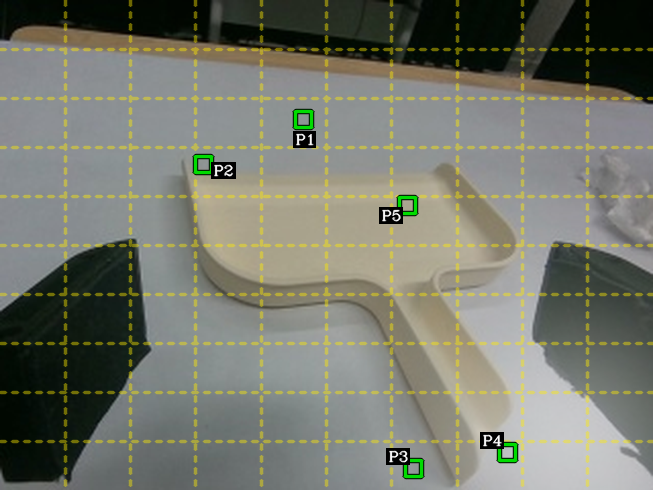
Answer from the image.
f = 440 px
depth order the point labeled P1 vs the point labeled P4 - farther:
the point labeled P1
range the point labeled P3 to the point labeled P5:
0.16 m
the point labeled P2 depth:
0.26 m
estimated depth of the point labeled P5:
0.28 m
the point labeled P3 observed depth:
0.16 m
